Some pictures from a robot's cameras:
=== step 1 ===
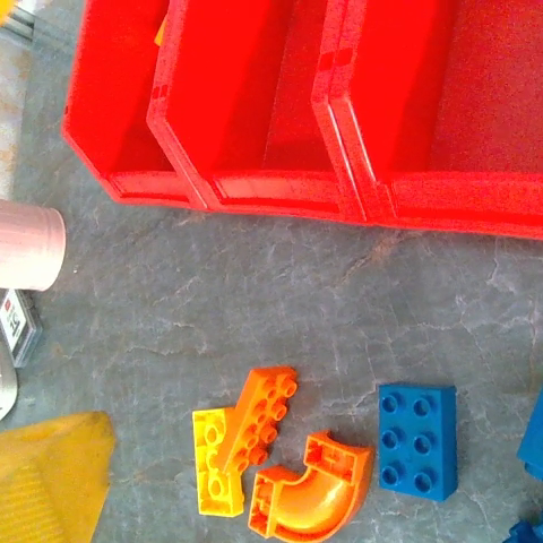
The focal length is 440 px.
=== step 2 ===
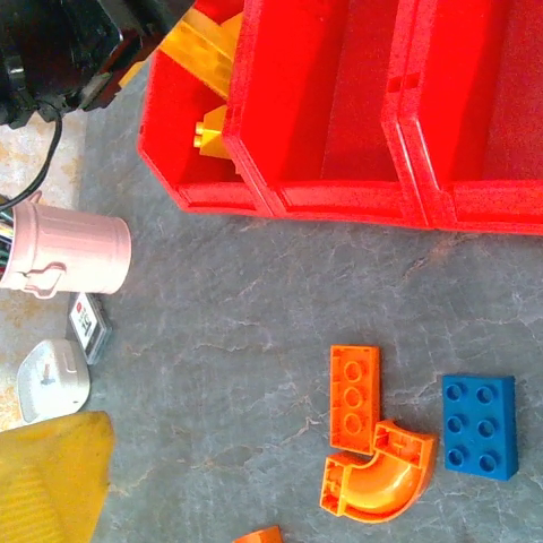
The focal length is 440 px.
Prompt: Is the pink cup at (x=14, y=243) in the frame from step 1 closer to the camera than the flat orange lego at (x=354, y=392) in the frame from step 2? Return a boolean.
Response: false

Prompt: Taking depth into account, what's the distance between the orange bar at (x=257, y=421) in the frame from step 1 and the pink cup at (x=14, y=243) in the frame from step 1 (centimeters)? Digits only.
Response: 33.6

